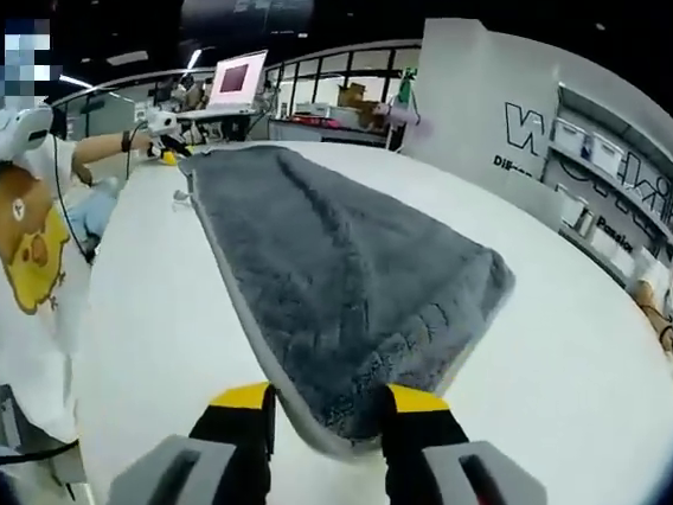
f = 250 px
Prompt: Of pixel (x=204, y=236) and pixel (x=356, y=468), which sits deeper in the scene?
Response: Pixel (x=204, y=236).

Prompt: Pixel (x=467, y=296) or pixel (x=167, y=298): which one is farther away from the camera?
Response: Pixel (x=467, y=296).

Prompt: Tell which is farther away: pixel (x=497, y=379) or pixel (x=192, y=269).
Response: Pixel (x=192, y=269).

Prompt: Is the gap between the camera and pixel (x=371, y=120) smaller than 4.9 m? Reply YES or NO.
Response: YES.

